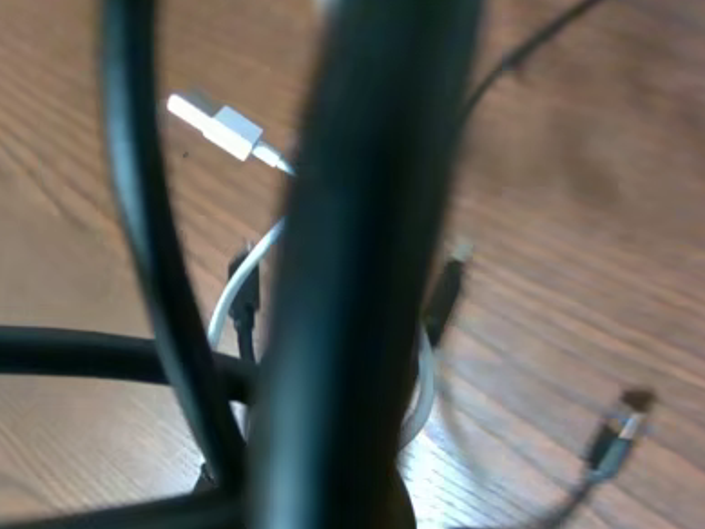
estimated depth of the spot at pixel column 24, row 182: 15 inches
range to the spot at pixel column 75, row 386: 14 inches
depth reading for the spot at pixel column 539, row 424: 11 inches
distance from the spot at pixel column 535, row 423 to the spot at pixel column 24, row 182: 14 inches
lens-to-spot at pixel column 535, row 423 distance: 11 inches
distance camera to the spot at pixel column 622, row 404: 10 inches
